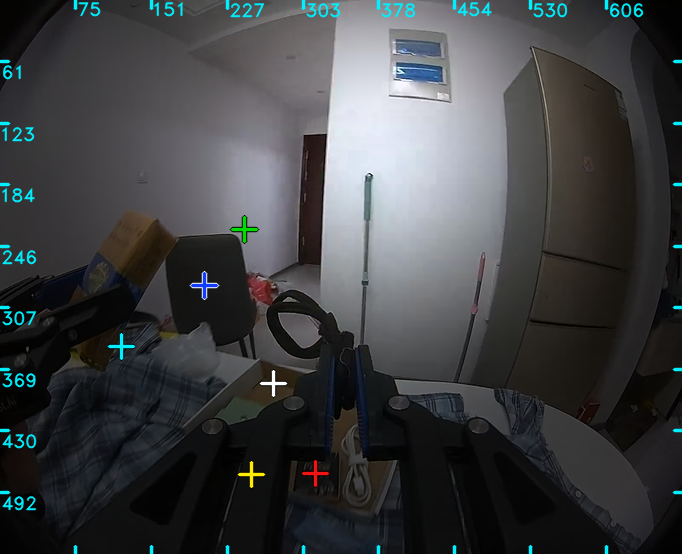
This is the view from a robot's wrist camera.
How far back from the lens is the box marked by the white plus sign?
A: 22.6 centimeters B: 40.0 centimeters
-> B
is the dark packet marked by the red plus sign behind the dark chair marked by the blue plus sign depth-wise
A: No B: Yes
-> A
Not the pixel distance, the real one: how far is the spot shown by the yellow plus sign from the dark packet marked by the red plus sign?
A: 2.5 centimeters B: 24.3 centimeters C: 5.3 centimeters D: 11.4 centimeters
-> B
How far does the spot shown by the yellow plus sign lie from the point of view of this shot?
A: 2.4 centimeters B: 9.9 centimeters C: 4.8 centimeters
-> C
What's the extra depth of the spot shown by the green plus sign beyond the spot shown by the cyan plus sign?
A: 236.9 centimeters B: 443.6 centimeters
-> A
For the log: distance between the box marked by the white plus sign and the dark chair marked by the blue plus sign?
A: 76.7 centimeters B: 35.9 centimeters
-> A
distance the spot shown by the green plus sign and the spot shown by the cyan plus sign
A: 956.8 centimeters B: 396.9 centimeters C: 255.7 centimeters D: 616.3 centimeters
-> C
